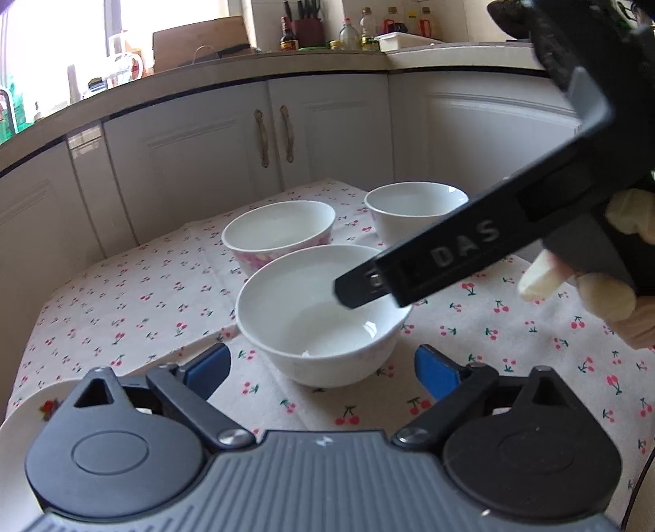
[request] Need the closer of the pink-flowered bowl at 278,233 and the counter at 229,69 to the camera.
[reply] The pink-flowered bowl
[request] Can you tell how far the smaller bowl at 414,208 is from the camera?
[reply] 0.350 metres
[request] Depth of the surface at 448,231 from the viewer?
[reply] 0.085 metres
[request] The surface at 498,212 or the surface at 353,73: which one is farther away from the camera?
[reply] The surface at 353,73
